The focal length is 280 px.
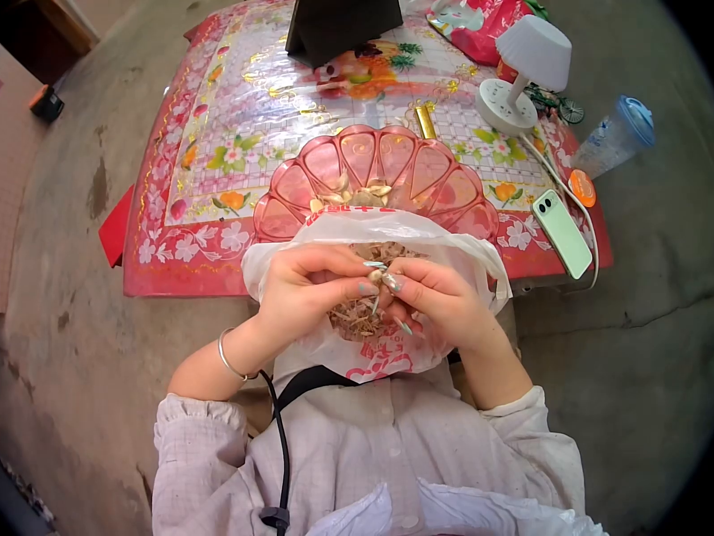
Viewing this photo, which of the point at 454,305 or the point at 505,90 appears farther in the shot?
the point at 505,90

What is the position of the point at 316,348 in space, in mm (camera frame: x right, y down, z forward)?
(-39, 79, 258)

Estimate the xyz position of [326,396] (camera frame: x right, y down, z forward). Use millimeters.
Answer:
(-39, 176, 346)

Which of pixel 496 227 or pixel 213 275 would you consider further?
pixel 213 275

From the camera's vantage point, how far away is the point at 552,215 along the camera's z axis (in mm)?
380

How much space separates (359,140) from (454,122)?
0.178 m

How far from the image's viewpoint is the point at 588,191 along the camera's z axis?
370mm

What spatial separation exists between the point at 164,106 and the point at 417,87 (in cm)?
57.2

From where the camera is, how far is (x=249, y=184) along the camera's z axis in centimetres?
40.5

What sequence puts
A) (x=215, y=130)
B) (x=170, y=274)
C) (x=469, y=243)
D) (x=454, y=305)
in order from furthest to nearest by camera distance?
(x=215, y=130) → (x=170, y=274) → (x=469, y=243) → (x=454, y=305)

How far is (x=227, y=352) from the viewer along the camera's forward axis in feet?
0.797

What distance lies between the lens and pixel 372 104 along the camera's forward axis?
42.9 cm

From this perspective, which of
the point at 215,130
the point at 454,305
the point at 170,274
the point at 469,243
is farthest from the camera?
the point at 215,130

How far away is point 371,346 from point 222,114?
1.635ft

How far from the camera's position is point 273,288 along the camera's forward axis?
21.1cm

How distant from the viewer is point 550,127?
0.426m

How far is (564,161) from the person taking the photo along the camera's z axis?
1.348ft

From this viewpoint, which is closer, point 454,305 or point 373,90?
point 454,305

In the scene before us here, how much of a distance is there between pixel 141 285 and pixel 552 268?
707 millimetres

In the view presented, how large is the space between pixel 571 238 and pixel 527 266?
119mm

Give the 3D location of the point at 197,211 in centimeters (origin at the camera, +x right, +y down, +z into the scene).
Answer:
(-26.6, -9.5, 39.9)

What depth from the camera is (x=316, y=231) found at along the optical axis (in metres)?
0.239

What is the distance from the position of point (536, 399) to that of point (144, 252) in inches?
25.75
